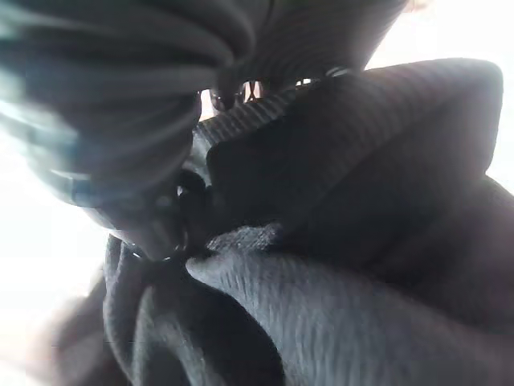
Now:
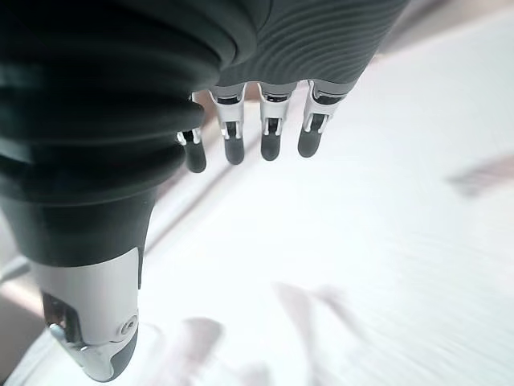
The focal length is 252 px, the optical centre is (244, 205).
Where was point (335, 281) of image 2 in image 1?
out of view
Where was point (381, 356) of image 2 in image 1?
out of view
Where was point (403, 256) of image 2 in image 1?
out of view
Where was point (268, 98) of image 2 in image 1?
moved
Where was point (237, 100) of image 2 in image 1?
moved
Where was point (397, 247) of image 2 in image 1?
out of view
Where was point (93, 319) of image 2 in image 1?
moved
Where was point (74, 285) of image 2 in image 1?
moved
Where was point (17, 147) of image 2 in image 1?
moved
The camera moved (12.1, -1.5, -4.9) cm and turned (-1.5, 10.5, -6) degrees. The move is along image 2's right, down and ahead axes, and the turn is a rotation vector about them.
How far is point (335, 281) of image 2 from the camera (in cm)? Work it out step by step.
In image 1: out of view, so can't triangulate
Depth by eye ~ 22.7 cm
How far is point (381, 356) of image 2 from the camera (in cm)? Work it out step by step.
In image 1: out of view, so can't triangulate
Depth by eye ~ 16.9 cm
